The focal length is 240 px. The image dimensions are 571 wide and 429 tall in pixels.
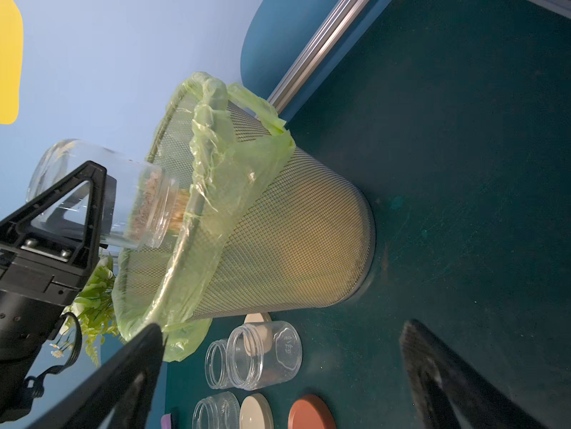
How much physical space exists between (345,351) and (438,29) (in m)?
0.456

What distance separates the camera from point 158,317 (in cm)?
18.2

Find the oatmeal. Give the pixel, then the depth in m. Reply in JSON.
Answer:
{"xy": [145, 200], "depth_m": 0.219}

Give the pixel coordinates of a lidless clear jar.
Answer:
(124, 186)

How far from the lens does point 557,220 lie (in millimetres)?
234

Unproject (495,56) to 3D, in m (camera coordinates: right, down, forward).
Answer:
(0.252, -0.177, 0.291)

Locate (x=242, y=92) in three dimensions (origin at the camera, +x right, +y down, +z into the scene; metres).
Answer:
(-0.046, -0.121, 0.247)

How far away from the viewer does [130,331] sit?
204 millimetres

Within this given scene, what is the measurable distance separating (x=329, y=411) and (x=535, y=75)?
1.509 ft

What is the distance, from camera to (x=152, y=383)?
0.094 meters

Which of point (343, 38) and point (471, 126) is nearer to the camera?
point (471, 126)

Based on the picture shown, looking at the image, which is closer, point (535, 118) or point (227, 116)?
point (227, 116)

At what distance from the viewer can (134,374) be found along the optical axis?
8.2 centimetres

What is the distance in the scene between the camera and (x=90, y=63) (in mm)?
406

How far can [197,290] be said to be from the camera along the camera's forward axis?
19.0cm

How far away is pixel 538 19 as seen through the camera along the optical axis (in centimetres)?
26.6

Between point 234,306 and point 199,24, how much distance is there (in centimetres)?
43.3

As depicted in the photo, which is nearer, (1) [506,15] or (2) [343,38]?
(1) [506,15]

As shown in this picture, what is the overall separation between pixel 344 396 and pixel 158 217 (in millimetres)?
332
